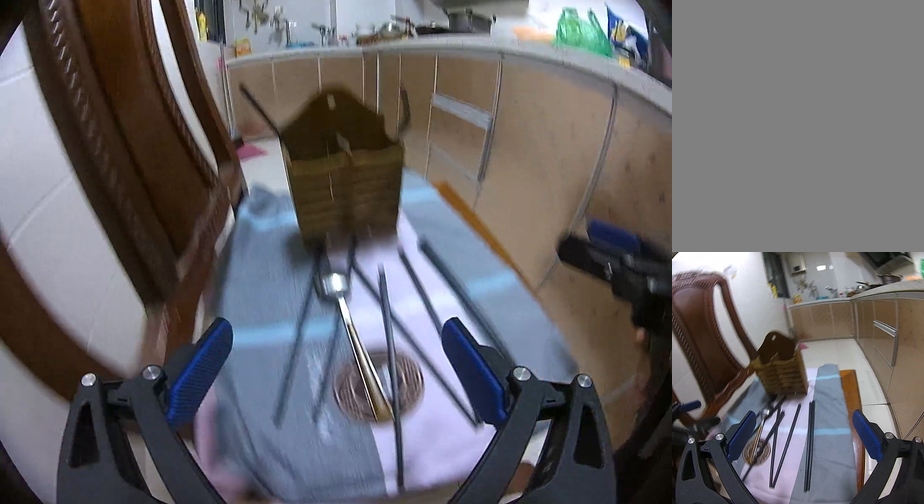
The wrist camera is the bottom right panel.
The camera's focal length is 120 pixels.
Question: Would you say the gold-handled spoon at pixel (763,416) lies more than 58 centimetres from where the camera is?
Answer: No.

Question: Checking: how far is the surface at (824,341) from my camera right now? Round it. Write numbers in words.
Answer: Two hundred sixteen centimetres.

Question: Checking: how far is the brown wooden utensil holder at pixel (781,371) from my camera right now? Round it. Write numbers in words.
Answer: Thirty-four centimetres.

Question: From this vantage point, how far off is the surface at (731,382)? Round it. Write numbers in words.
Answer: Thirty-seven centimetres.

Question: How far into the scene is the surface at (763,323), counting from the camera? Round it. Write numbers in words.
Answer: One hundred twenty-four centimetres.

